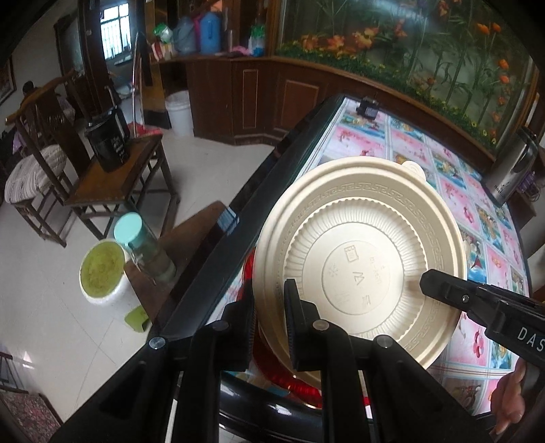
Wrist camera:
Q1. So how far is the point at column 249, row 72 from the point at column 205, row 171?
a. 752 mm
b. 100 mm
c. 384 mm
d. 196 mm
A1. a. 752 mm

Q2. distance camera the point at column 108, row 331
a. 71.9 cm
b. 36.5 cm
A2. a. 71.9 cm

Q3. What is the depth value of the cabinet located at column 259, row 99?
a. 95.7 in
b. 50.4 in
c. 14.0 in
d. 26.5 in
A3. b. 50.4 in

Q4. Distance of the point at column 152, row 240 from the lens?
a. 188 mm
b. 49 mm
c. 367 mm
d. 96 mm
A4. c. 367 mm

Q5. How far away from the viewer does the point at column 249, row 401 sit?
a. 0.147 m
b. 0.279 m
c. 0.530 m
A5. a. 0.147 m

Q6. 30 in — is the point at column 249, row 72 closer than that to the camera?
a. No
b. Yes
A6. a. No

